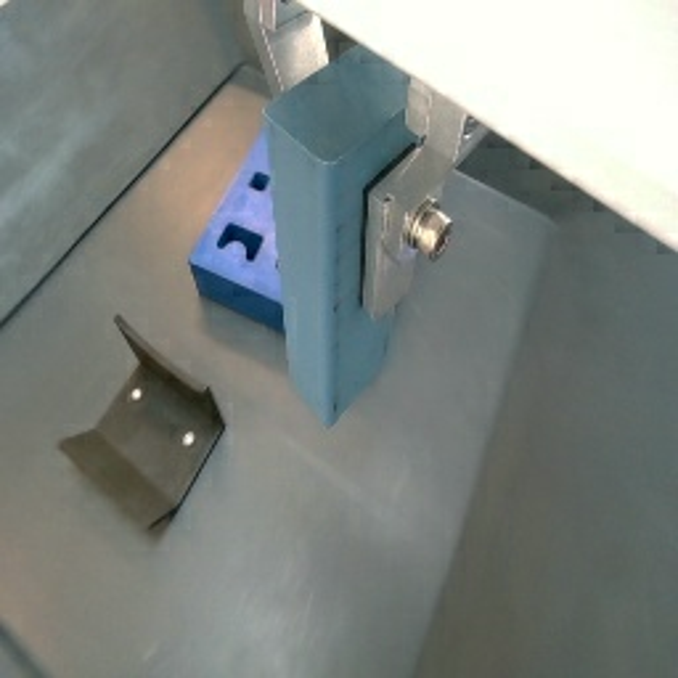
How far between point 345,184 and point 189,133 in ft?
2.02

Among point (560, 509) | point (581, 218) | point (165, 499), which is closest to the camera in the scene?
point (560, 509)

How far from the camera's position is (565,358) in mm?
420

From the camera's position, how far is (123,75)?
588mm

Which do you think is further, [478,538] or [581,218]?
[581,218]

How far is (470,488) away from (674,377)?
18.7 centimetres

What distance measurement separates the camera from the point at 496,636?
0.32m

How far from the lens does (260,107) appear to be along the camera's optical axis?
661mm

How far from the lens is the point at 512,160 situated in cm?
55.7

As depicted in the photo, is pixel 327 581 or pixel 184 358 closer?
pixel 327 581

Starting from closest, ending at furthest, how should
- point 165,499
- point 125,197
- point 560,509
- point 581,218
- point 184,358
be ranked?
point 560,509 < point 165,499 < point 184,358 < point 581,218 < point 125,197

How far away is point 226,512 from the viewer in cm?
41.3

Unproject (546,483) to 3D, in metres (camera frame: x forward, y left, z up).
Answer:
(0.362, -0.190, -0.096)

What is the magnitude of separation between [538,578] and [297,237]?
12.30 inches

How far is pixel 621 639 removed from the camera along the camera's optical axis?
26.5 centimetres

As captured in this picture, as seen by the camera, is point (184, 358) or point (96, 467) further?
point (184, 358)

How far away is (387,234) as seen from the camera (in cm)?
10.9

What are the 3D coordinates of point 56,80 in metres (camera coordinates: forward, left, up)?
(0.539, 0.361, 0.255)

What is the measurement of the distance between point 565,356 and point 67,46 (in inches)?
26.78

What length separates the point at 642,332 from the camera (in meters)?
0.37

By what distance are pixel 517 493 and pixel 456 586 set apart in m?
0.08

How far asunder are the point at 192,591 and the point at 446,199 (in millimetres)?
479

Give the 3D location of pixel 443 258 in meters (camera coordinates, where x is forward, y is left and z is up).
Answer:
(0.539, -0.147, 0.079)
